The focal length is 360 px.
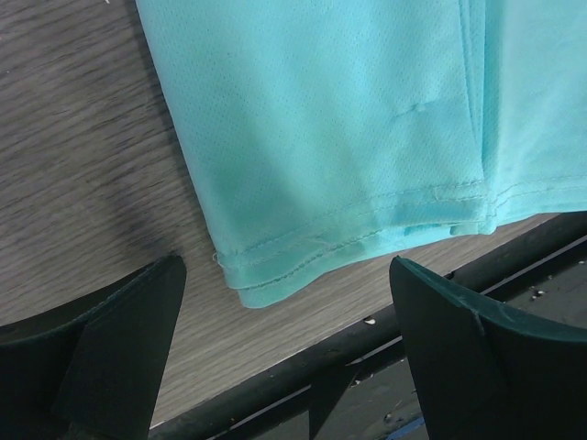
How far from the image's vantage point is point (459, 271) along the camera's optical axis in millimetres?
219

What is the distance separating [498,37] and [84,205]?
0.589ft

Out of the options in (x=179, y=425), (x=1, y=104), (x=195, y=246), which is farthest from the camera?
(x=179, y=425)

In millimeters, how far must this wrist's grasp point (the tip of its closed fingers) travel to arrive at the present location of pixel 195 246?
39

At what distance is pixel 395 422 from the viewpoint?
23.3cm

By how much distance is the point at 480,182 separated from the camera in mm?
163

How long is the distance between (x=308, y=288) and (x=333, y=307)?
0.063ft

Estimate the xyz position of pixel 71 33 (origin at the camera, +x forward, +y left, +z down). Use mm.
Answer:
(112, 70, -60)

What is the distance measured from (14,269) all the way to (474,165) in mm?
194

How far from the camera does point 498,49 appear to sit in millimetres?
151

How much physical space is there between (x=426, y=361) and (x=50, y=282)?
141mm

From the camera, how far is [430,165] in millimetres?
162

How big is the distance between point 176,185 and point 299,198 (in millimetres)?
50

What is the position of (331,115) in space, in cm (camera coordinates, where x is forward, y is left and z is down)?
(14.5, -1.5, -4.3)

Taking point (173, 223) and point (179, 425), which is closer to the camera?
point (173, 223)

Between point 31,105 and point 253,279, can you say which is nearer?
point 31,105

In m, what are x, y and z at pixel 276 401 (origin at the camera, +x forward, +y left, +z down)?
(0.224, 0.011, 0.112)

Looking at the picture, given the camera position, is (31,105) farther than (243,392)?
No

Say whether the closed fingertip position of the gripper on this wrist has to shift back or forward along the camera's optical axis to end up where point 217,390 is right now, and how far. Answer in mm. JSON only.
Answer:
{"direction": "forward", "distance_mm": 34}

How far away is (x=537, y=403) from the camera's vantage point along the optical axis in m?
0.063

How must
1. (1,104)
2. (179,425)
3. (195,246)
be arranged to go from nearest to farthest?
1. (1,104)
2. (195,246)
3. (179,425)

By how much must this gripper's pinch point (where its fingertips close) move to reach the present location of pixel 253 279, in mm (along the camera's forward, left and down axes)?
(3, 14, 6)

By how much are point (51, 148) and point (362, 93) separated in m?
0.117

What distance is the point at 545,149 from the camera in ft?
0.592

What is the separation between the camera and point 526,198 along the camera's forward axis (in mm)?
189

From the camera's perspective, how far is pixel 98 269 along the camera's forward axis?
143 millimetres

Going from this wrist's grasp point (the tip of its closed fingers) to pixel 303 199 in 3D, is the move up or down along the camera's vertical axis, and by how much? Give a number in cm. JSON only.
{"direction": "up", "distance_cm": 2.8}
